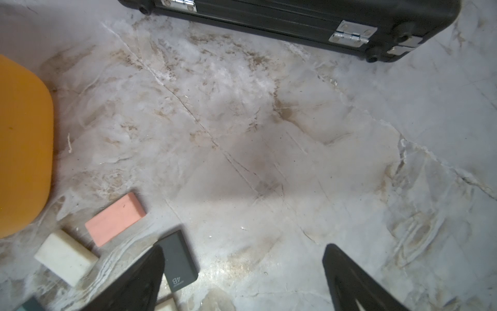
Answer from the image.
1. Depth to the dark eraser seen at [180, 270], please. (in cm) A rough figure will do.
16
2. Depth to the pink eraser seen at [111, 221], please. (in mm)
158
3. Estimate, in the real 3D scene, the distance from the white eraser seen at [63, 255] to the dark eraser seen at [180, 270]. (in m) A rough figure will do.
0.10
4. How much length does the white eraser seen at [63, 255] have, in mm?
45
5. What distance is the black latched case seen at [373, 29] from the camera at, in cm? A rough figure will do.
15
